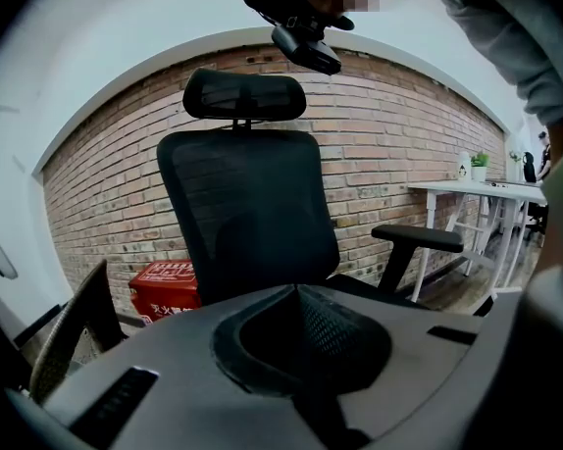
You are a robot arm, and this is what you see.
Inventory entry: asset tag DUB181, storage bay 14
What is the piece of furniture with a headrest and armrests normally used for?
It is used for sitting on, usually at a desk.
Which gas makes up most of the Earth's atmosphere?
Nitrogen makes up most of the Earth's atmosphere.
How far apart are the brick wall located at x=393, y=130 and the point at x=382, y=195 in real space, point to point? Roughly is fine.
14 inches
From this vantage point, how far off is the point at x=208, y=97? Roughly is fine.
12 inches
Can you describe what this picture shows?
A wide-angle view of an indoor space with a black high-backed chair, a red box, a white table and a person's arm reaching in from the right.
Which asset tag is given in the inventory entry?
DUB181
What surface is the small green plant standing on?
A white table
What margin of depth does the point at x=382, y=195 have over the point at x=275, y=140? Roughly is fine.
6 inches
